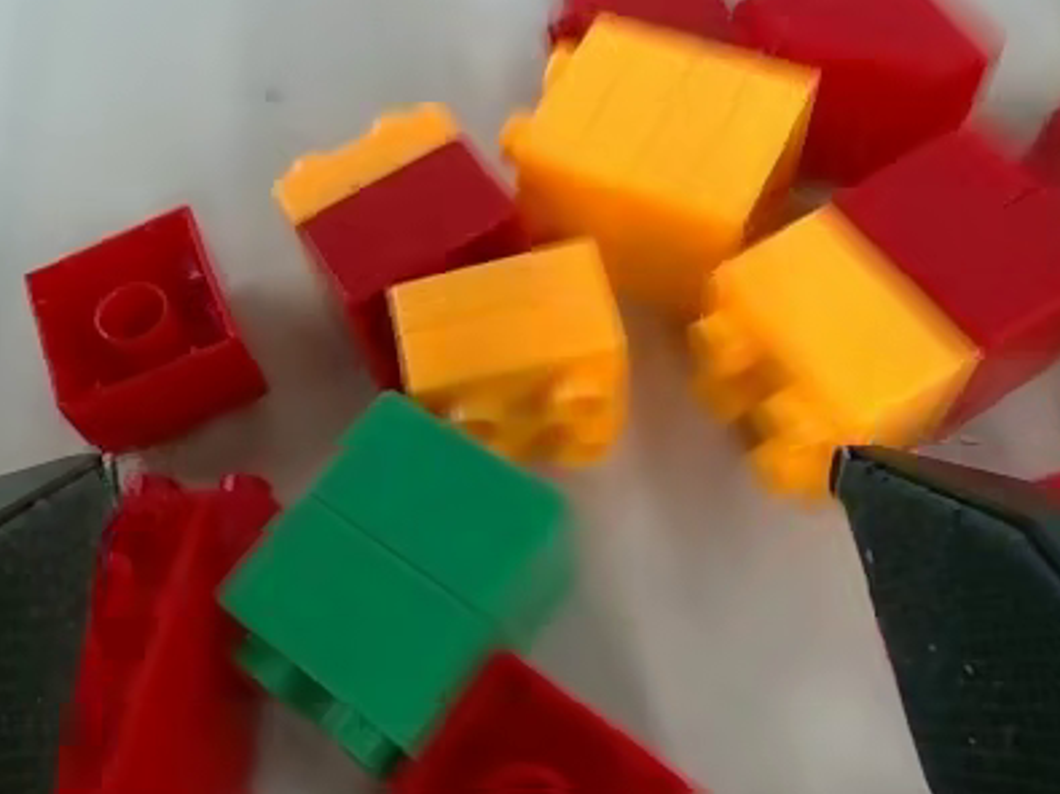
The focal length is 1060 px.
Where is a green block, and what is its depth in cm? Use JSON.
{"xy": [401, 567], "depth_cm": 12.8}
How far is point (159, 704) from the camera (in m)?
0.118
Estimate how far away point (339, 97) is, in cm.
20.0
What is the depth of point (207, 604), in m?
0.130
